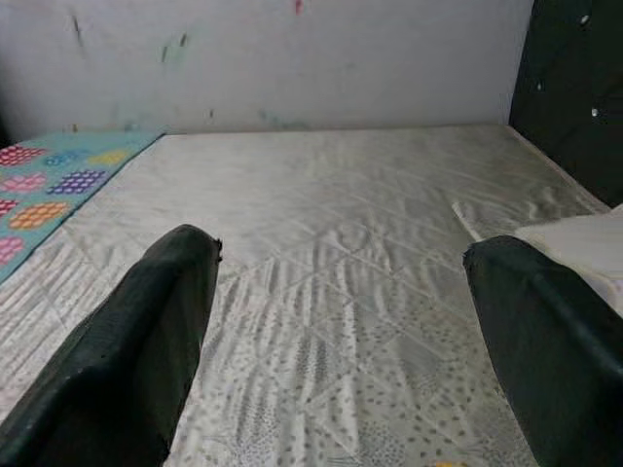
the spot at (x=157, y=211) z distance from camera: 96.9 centimetres
the spot at (x=514, y=166) distance from lens: 107.2 centimetres
the spot at (x=509, y=365) ↔ the spot at (x=145, y=143) distance: 145.3 centimetres
the spot at (x=509, y=365) camera depth: 8.4 centimetres
the spot at (x=582, y=197) depth estimate: 92.0 centimetres
measured depth of the spot at (x=145, y=143): 136.1 centimetres
d(the spot at (x=17, y=296), the spot at (x=514, y=166)): 117.7 centimetres
